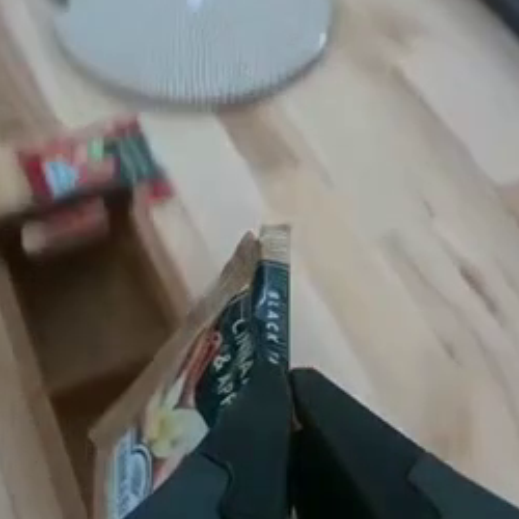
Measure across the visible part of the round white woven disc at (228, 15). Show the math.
Real size ≈ 18.8 cm
Endpoints: (59, 15), (331, 15)
Size in pixels = 331 - 59 = 272 px
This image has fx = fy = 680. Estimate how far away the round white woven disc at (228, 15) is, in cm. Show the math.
Depth = focal length · real size / size in pixels = 680 · 18.8 / 272 = 47.0 cm
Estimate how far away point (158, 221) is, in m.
0.378
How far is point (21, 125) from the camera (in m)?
0.415
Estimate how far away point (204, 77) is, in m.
0.431
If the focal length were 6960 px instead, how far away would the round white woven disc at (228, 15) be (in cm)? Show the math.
Depth = focal length · real size / size in pixels = 6960 · 18.8 / 272 = 481.1 cm
